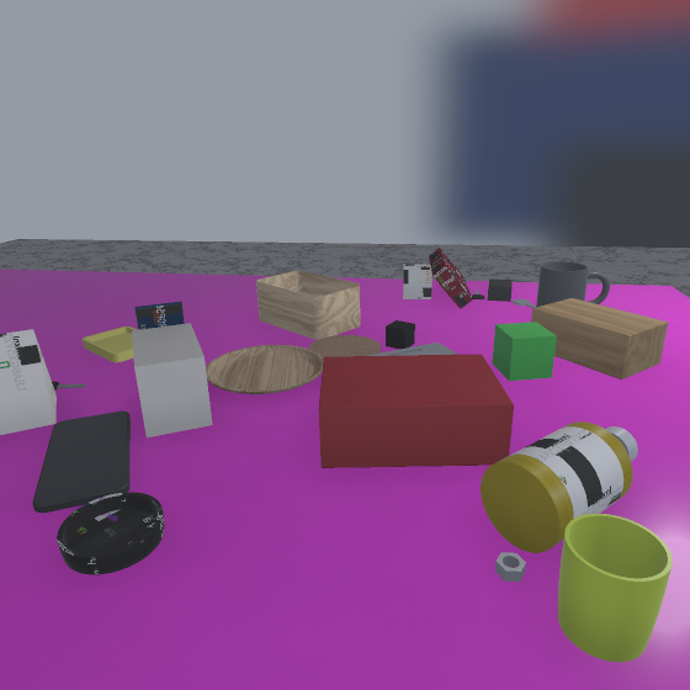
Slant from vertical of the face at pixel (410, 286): 0 degrees
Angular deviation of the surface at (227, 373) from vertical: 89 degrees
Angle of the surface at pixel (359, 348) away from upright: 90 degrees
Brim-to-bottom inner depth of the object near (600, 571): 54 mm
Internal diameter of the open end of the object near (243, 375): 133 mm
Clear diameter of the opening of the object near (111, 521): 61 mm
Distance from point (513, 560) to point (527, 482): 51 mm
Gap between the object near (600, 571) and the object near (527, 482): 18 mm
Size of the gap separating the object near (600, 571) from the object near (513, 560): 25 mm
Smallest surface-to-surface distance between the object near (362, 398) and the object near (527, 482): 32 mm
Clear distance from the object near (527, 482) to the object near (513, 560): 13 mm
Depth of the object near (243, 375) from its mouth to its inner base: 8 mm
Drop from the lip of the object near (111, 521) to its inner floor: 12 mm
